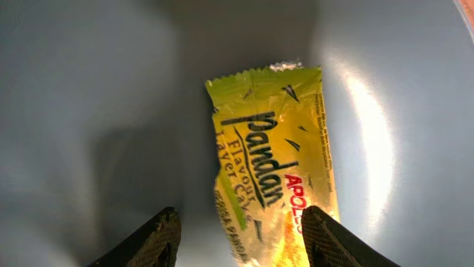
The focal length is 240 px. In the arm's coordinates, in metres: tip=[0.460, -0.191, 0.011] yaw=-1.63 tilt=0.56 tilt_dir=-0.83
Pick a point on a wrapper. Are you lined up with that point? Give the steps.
Wrapper: pixel (275, 178)
Where the gripper would land: (236, 219)
Error right in the image: about 0.011 m
Error up in the image: about 0.017 m
Image right, in the arm's axes = (cos(yaw), sin(yaw)) = (cos(-1.63), sin(-1.63)) = (-0.059, -0.998)
Image up, in the arm's axes = (-sin(yaw), cos(yaw)) = (0.998, -0.059)
Move = error right * image right + error up * image up = 0.011 * (-0.059, -0.998) + 0.017 * (0.998, -0.059) = (0.016, -0.012) m
Target = tip + move = (0.460, -0.191) + (0.016, -0.012) = (0.476, -0.203) m
Length of the move = sqrt(0.016^2 + (-0.012)^2) = 0.02000 m
Lined up (within 0.02 m)? 0.02000 >= 0.02, so no
